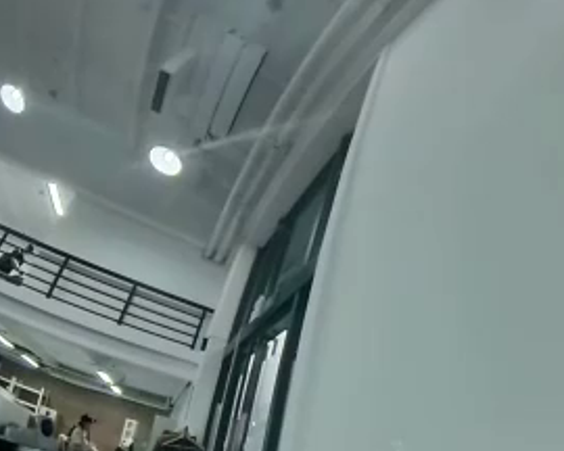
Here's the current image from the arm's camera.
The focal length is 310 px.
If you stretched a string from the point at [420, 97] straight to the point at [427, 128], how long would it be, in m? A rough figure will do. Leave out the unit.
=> 0.31
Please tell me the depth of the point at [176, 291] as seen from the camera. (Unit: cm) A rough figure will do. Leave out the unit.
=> 545
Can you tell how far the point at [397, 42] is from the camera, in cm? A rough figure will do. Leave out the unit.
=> 242
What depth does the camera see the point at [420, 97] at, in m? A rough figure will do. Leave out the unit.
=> 1.25
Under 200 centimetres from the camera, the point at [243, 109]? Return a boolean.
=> False
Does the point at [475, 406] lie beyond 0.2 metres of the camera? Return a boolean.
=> True
